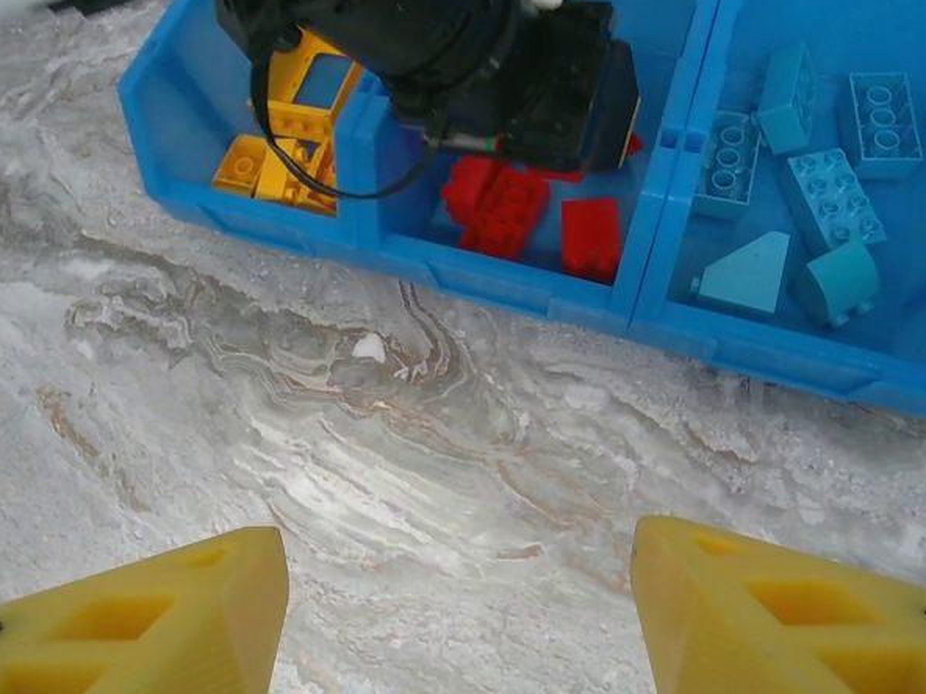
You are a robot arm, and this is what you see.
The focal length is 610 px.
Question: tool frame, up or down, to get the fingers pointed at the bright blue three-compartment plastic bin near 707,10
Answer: Up

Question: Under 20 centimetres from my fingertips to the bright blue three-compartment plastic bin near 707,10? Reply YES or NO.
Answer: NO

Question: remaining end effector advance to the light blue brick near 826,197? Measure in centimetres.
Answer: 27.2 centimetres

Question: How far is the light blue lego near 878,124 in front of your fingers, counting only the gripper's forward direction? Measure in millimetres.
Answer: 301 millimetres

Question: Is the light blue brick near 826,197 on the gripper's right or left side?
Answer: Right

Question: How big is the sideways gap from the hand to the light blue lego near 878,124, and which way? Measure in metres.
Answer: Right 0.252 metres

